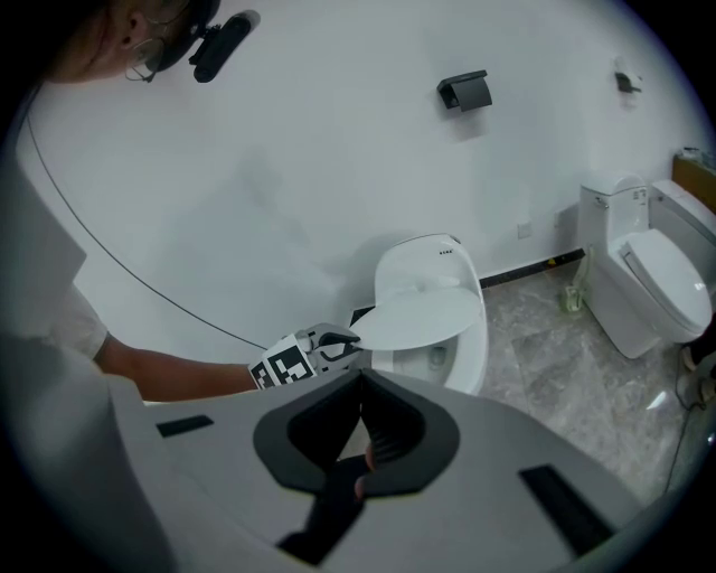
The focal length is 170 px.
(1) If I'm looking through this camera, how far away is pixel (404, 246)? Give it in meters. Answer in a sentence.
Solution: From where the picture was taken, pixel (404, 246) is about 0.625 meters away.
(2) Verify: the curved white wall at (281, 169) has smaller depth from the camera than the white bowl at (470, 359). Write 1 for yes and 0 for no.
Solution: 0
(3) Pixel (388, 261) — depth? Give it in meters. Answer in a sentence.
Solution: Relative to the camera, pixel (388, 261) sits at a depth of 0.668 meters.
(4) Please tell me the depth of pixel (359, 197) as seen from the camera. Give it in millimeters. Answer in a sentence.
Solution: Pixel (359, 197) lies at roughly 758 millimeters from the camera.
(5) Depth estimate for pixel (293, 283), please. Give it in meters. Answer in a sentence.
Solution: In camera coordinates, pixel (293, 283) has a depth of 0.955 meters.
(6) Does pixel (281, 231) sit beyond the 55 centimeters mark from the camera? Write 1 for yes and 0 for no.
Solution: 1
